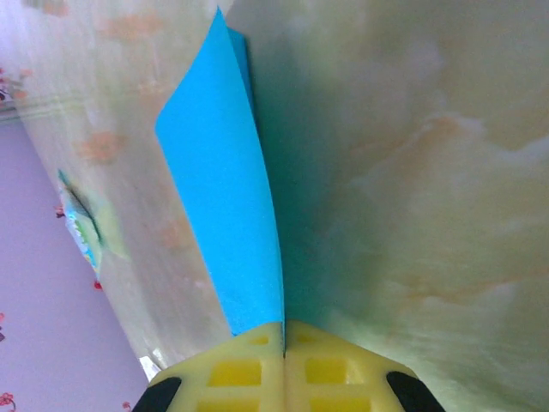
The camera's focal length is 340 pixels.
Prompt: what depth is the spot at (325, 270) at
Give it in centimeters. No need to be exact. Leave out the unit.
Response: 10

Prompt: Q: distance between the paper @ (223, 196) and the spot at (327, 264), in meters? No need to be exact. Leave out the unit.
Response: 0.05

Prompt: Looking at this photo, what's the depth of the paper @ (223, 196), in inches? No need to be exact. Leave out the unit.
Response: 5

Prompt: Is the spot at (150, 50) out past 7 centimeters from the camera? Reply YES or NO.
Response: YES

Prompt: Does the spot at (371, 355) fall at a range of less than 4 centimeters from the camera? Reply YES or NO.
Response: NO

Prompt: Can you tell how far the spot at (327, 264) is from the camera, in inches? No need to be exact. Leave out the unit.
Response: 4

